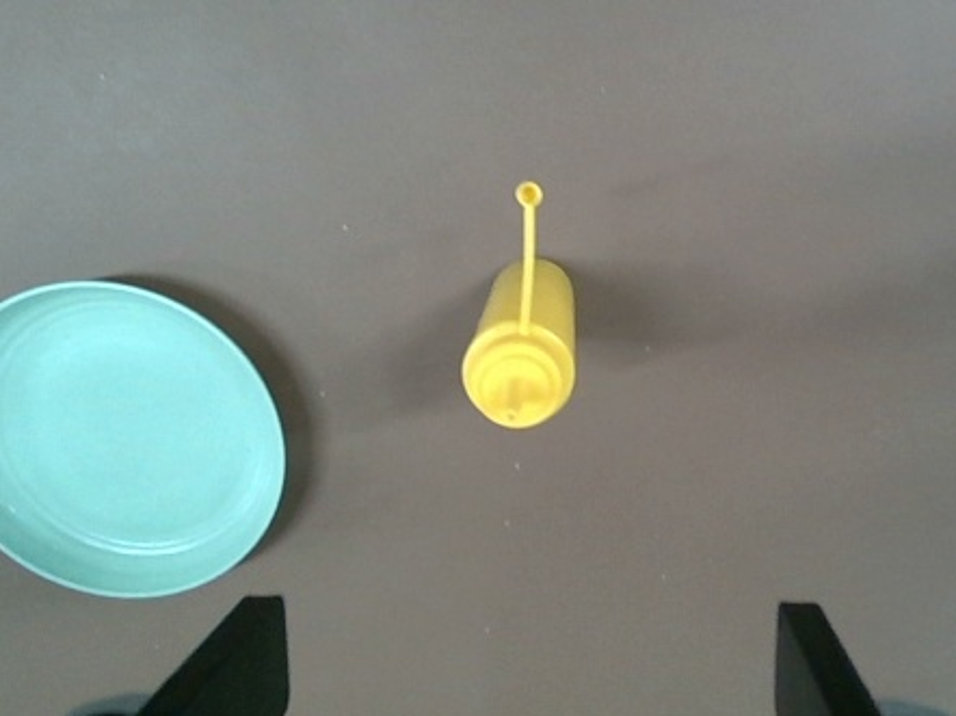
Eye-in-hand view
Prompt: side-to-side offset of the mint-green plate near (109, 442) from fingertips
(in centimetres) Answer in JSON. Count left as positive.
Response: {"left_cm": 27.9}

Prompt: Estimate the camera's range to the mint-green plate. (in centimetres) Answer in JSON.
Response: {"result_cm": 50.2}

